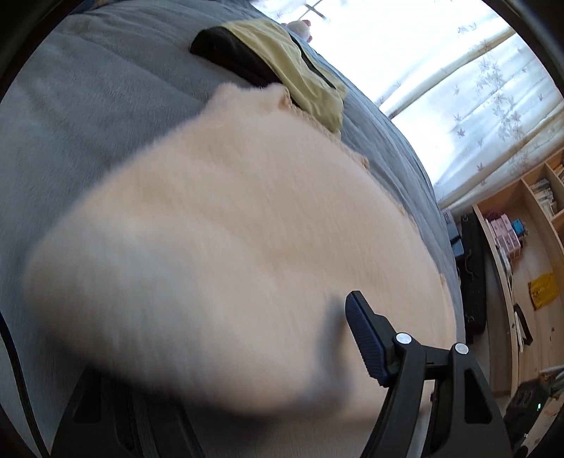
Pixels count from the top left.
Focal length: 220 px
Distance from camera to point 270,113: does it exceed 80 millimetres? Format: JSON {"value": true}
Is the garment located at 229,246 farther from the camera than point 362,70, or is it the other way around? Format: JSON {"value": "point 362,70"}
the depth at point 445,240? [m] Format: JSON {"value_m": 0.700}
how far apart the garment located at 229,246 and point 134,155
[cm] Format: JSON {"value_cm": 8.4}
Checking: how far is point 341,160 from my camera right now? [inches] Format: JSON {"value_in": 8.5}
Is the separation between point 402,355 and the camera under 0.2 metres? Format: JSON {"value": true}
